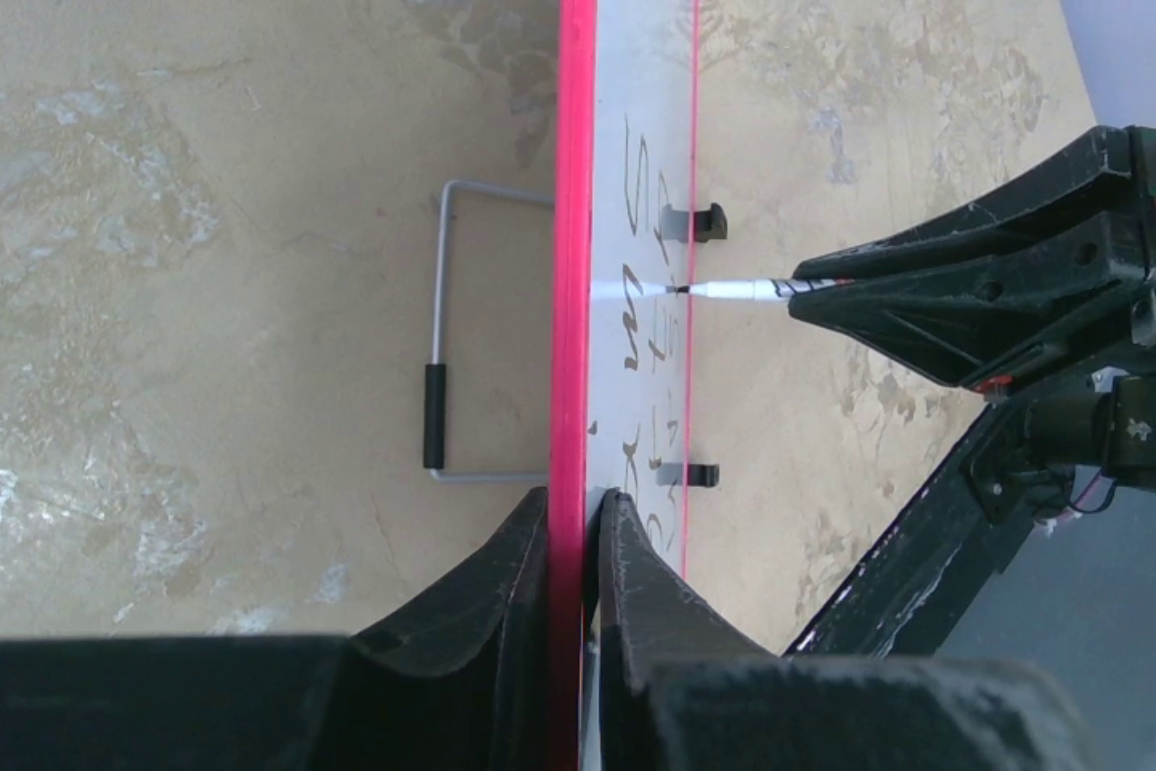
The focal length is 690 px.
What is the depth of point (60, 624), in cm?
27.7
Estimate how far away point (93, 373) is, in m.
0.28
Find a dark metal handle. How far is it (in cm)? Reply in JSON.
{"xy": [432, 440], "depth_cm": 34.9}
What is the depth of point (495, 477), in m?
0.37
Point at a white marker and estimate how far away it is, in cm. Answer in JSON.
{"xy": [768, 289], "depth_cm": 29.9}
